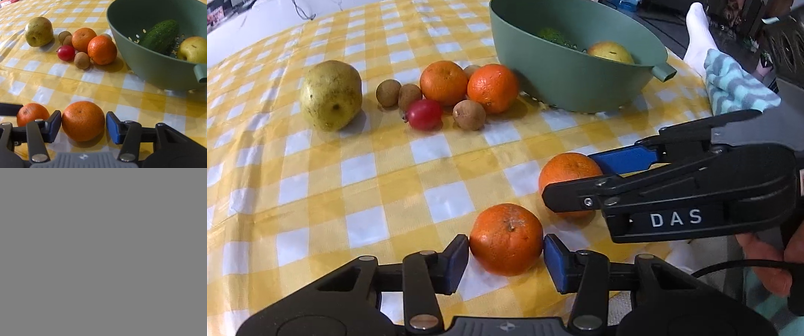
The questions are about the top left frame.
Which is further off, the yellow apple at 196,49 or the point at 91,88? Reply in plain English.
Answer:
Of the pair the yellow apple at 196,49 and the point at 91,88, the one farther out is the point at 91,88.
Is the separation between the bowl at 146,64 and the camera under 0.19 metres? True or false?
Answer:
true
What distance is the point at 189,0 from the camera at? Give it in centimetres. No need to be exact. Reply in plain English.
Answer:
Relative to the camera, the point at 189,0 sits at a depth of 21 centimetres.
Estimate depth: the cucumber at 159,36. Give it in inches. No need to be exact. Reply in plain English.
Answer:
The cucumber at 159,36 lies at roughly 7 inches from the camera.
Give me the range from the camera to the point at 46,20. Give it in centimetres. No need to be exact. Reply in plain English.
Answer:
The camera is separated from the point at 46,20 by 26 centimetres.
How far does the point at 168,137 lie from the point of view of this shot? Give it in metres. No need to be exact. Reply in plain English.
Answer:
Looking through the camera, the point at 168,137 is about 0.08 metres away.
